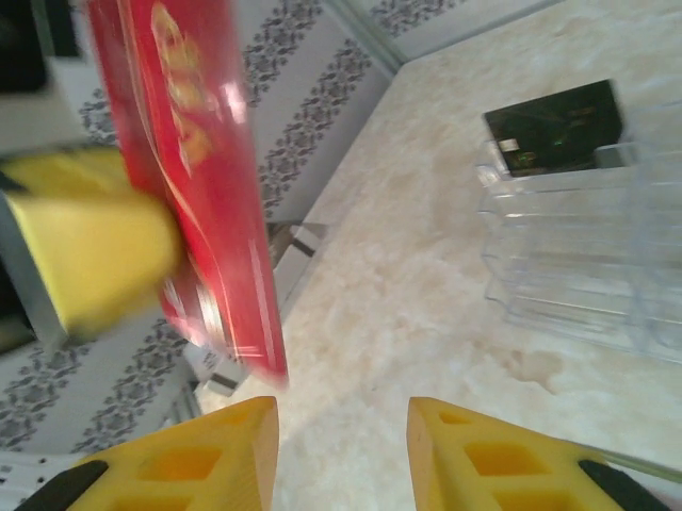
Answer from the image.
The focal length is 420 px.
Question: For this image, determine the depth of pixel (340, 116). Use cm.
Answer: 81.7 cm

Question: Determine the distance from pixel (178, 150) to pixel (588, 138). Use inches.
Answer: 9.6 in

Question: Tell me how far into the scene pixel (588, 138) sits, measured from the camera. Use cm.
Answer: 24.6 cm

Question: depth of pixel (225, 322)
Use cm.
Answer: 10.0 cm

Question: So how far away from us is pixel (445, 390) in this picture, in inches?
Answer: 13.3 in

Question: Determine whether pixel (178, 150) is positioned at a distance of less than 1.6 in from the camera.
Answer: no

